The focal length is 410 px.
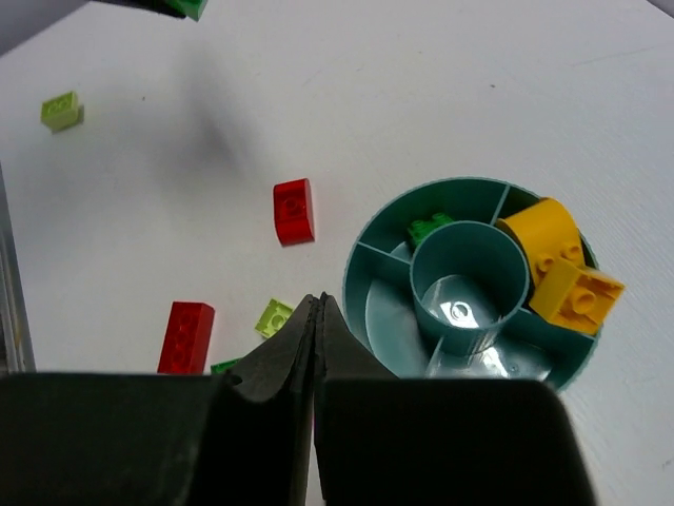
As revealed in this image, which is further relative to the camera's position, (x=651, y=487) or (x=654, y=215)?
(x=654, y=215)

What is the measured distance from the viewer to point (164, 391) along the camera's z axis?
3.3 centimetres

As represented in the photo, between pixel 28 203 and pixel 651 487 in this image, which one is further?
pixel 28 203

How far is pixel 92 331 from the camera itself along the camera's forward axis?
1.337ft

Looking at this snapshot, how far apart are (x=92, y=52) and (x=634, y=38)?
65.4 cm

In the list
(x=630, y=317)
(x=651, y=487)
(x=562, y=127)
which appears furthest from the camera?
(x=562, y=127)

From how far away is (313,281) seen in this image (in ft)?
1.215

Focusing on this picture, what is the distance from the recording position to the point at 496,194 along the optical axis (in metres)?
0.268

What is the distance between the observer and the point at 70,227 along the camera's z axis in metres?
0.464

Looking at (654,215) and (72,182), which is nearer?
(654,215)

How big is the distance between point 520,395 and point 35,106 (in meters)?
0.710

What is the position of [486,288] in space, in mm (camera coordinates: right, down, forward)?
(109, 21, 302)

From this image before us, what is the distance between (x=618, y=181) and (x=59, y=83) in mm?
679

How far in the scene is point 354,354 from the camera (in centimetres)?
9.1

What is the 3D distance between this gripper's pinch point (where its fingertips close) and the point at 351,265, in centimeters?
12.1

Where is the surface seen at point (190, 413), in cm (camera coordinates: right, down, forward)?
(-1.2, 1.2, 3.2)

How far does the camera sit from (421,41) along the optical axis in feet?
1.442

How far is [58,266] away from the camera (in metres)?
0.448

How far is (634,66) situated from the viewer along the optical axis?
1.219 feet

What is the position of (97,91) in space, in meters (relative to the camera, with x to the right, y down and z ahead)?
(-0.316, -0.221, 0.537)

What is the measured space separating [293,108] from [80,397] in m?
0.452

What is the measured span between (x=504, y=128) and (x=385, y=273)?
194 mm

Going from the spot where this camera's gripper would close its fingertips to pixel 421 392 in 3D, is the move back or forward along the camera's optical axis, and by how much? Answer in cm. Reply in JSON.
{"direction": "back", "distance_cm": 11.6}

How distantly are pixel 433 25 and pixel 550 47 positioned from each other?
12.3 centimetres

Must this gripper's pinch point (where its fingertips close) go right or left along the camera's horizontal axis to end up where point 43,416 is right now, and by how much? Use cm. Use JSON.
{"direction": "left", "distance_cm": 1.6}

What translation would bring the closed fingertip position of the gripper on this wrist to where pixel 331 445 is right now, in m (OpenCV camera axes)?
(0.006, -0.002, -0.118)

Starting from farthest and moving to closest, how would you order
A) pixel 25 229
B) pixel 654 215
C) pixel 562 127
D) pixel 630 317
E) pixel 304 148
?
1. pixel 25 229
2. pixel 304 148
3. pixel 562 127
4. pixel 654 215
5. pixel 630 317
